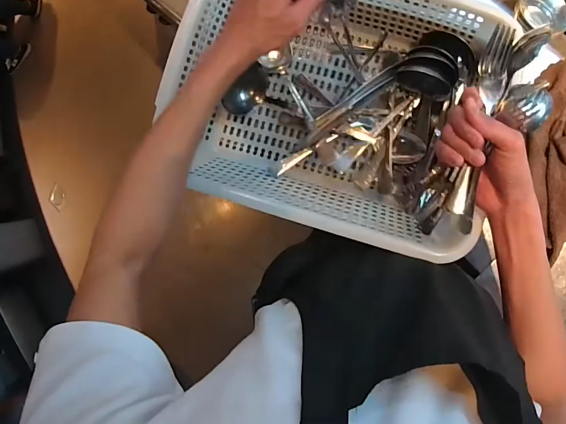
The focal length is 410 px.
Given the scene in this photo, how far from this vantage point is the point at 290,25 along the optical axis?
35.5cm

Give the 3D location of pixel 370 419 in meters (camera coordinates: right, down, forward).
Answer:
(0.046, 0.117, 0.202)

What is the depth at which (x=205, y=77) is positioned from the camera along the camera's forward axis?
0.364m

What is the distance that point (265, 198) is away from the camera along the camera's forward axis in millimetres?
456

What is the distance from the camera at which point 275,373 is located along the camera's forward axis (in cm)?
24.2

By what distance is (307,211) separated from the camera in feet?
1.468

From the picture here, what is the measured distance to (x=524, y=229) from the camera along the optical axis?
13.79 inches

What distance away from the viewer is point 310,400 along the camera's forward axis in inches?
8.36

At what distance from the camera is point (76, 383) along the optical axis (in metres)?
0.208

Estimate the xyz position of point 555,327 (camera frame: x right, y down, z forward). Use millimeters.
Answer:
(281, 122, 343)

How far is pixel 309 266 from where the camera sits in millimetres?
456
